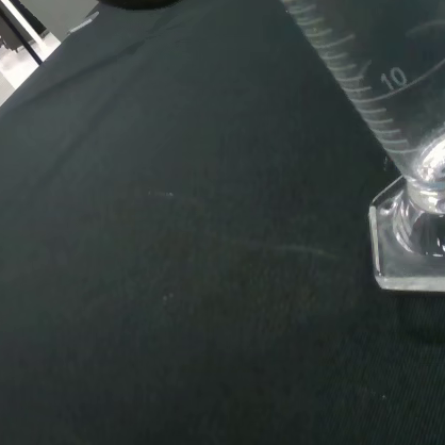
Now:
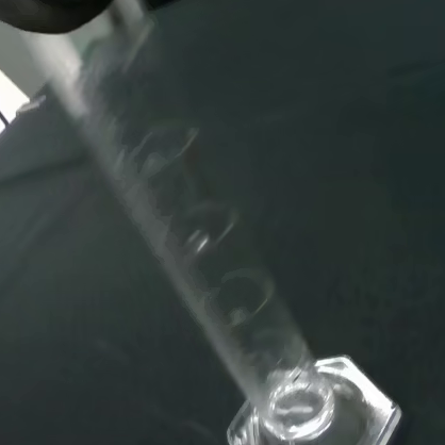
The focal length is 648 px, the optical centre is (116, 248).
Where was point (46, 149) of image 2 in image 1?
[98, 50]
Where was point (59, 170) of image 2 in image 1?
[112, 61]
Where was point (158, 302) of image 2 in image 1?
[235, 140]
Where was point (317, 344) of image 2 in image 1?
out of view
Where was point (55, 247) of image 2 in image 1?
[109, 125]
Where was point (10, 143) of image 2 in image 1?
[63, 55]
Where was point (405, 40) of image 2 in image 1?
out of view
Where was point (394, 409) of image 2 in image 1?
out of view
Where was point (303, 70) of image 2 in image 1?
out of view
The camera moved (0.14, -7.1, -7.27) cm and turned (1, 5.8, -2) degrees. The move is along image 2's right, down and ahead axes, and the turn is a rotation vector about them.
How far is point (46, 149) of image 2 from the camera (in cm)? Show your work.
Same point in image 1: (98, 50)
Lens distortion: small
Without the rotation = (98, 50) rotated by (-1, -5.8, 2) degrees = (39, 59)
Shift in y = 59 − 149 = -90 px
Pixels from centre = 59 − 248 = -189 px
Depth = (focal length × move down − pixels from centre × move ahead) / shift = (648 × (-7.1) − (-189) × (-7.27)) / (-90) = (-4600.8 − 1374.03) / (-90) = -5974.83 / (-90) = 66.4 cm
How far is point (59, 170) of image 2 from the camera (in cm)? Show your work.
Same point in image 1: (112, 61)
Lens distortion: small
Without the rotation = (112, 61) rotated by (-1, -5.8, 2) degrees = (53, 71)
Shift in y = 71 − 170 = -99 px
Pixels from centre = 71 − 248 = -177 px
Depth = (focal length × move down − pixels from centre × move ahead) / shift = (648 × (-7.1) − (-177) × (-7.27)) / (-99) = (-4600.8 − 1286.79) / (-99) = -5887.59 / (-99) = 59.5 cm
